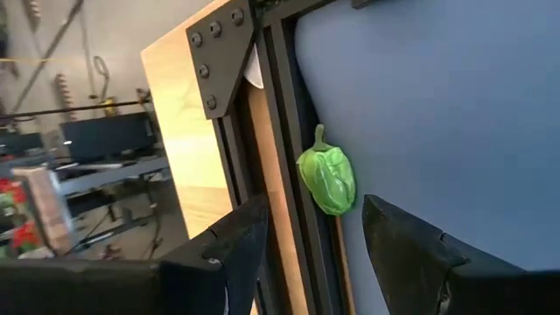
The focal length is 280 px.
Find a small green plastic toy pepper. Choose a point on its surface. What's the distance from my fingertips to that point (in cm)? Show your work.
Where the fingertips would meet: at (308, 210), depth ~ 11.0 cm
Small green plastic toy pepper: at (326, 178), depth ~ 13.6 cm
Ahead = object depth - fingertip depth = 13.6 - 11.0 = 2.6 cm
Right of the fingertips ~ 1.1 cm
Down from the fingertips ~ -1.0 cm
Total distance = sqrt(ahead**2 + right**2 + down**2) = sqrt(2.6**2 + 1.1**2 + (-1.0)**2) = 3.0 cm
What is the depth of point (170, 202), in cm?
177.4
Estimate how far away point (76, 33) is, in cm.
243.3
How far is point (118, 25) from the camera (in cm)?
192.2
